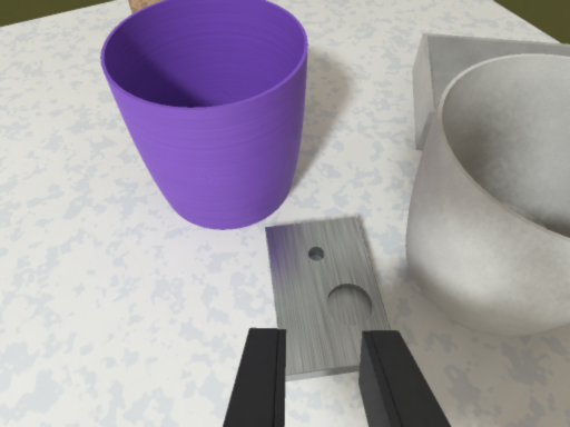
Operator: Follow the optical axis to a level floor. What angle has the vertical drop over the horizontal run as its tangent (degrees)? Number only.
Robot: 54
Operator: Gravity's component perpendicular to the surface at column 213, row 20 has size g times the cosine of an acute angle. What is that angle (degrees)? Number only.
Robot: 89
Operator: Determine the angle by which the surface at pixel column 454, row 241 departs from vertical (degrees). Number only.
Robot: 3
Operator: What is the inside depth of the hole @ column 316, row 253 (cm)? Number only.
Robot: 0.9
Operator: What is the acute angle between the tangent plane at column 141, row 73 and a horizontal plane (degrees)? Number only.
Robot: 89
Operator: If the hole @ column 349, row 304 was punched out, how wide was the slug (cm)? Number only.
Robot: 2.2
